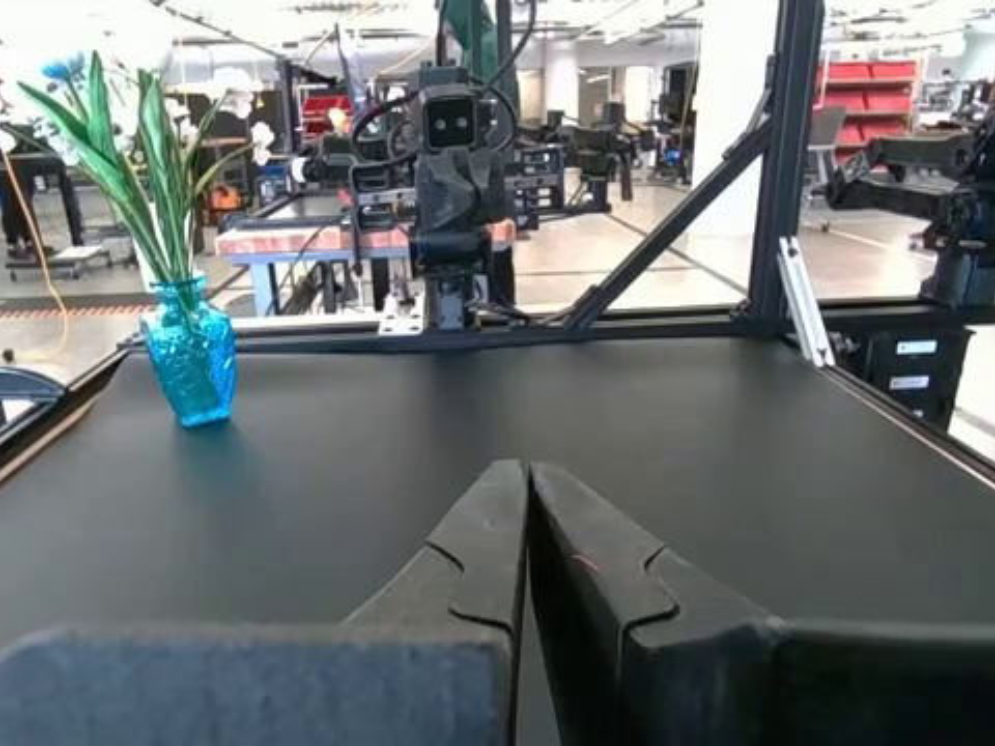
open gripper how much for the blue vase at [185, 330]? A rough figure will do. roughly 0.07m
